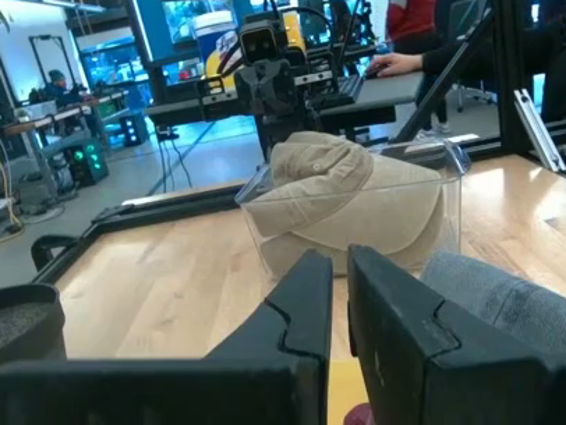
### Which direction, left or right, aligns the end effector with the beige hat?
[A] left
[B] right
B

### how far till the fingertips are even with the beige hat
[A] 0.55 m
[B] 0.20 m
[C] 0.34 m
C

